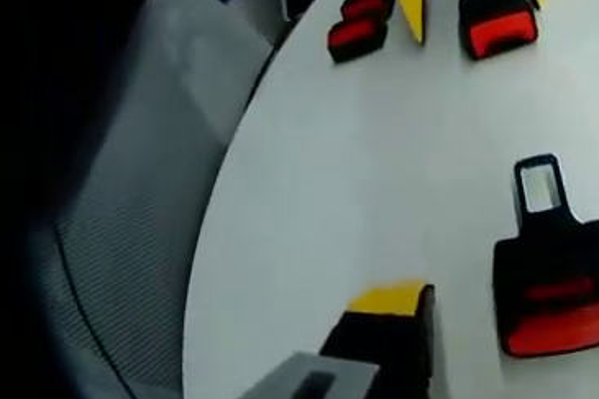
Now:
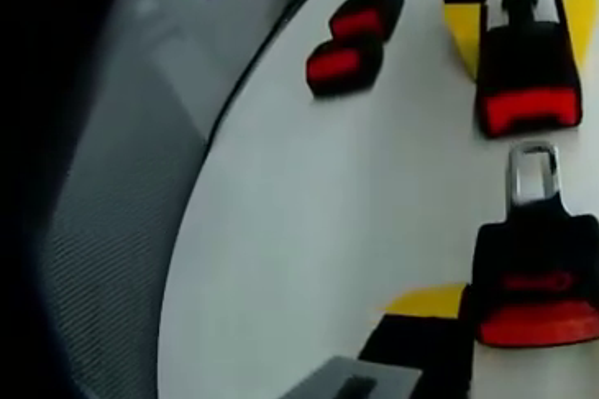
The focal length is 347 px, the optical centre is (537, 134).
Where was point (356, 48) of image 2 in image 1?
[369, 19]
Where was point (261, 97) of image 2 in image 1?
[284, 78]
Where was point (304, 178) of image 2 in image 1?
[333, 116]
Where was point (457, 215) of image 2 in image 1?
[457, 108]
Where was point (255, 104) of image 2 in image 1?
[278, 84]
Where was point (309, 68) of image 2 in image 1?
[330, 38]
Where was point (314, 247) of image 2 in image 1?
[346, 155]
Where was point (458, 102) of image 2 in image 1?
[451, 45]
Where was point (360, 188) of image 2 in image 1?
[381, 109]
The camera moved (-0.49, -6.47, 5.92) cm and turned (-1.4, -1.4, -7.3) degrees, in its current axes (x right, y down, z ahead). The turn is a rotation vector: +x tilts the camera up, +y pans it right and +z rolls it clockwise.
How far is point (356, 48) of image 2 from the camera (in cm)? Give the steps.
In image 1: (369, 19)
Lens distortion: too large to triangulate
Estimated depth ~ 19.8 cm
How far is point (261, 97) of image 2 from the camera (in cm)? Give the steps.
In image 1: (284, 78)
Lens distortion: too large to triangulate
Estimated depth ~ 22.9 cm
